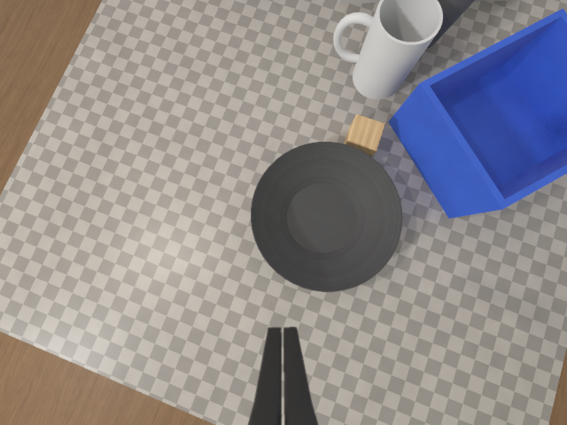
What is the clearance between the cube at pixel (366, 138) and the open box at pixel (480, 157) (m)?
0.024 meters
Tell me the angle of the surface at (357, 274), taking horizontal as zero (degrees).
48 degrees
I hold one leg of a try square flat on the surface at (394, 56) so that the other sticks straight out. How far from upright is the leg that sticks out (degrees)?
90 degrees
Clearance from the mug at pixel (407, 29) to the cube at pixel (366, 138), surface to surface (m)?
0.048 meters
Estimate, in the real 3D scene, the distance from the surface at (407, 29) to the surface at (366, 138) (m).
0.136 meters
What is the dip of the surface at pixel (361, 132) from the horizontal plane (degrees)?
0 degrees
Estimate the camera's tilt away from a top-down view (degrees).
7 degrees
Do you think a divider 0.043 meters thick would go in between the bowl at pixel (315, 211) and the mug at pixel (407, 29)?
Yes
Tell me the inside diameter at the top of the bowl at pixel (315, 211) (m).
0.166 meters
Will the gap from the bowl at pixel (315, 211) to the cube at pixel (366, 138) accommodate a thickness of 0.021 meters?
No
